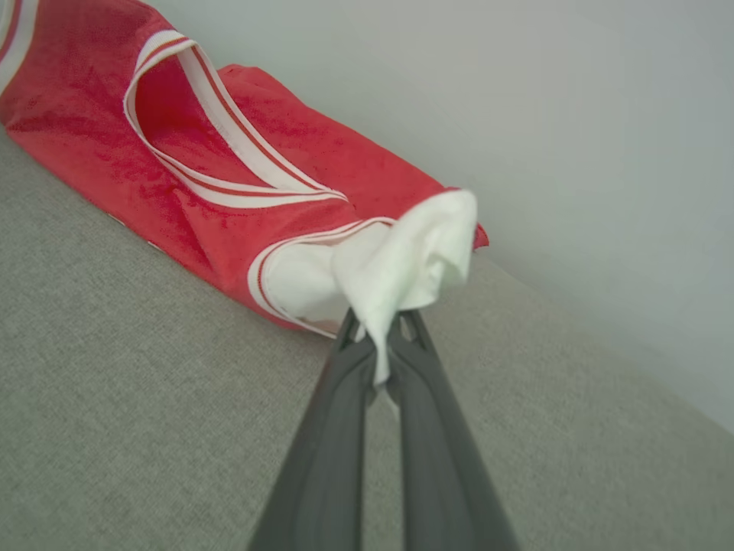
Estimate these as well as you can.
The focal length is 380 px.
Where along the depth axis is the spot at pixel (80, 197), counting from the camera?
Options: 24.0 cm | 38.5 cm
24.0 cm

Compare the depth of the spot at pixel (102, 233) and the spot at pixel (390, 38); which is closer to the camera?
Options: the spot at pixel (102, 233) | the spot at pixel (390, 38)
the spot at pixel (102, 233)

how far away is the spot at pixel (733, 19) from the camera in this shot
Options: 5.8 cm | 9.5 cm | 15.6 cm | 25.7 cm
25.7 cm

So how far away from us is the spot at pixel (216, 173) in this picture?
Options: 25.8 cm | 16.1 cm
25.8 cm

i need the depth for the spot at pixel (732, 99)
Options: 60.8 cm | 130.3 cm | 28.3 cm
28.3 cm

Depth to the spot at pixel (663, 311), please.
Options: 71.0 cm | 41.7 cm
41.7 cm

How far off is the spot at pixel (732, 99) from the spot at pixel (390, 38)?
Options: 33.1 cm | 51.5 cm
33.1 cm

